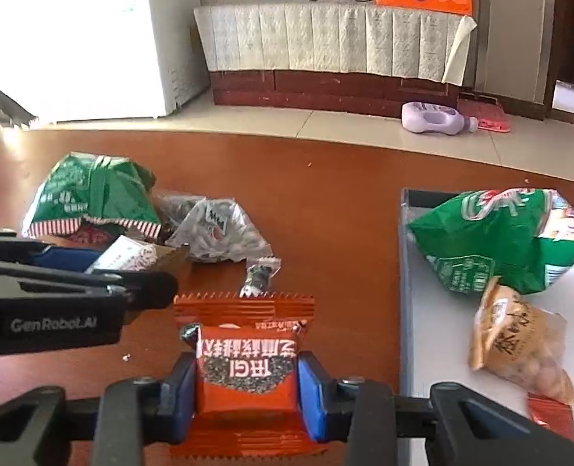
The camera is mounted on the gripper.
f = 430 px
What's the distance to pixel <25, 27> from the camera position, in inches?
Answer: 71.8 inches
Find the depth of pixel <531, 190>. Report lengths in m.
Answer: 0.239 meters
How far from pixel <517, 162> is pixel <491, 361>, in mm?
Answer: 1598 millimeters
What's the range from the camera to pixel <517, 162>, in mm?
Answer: 1543 millimeters
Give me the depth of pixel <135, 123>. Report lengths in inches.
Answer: 78.0 inches
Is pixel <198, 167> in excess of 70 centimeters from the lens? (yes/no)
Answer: No
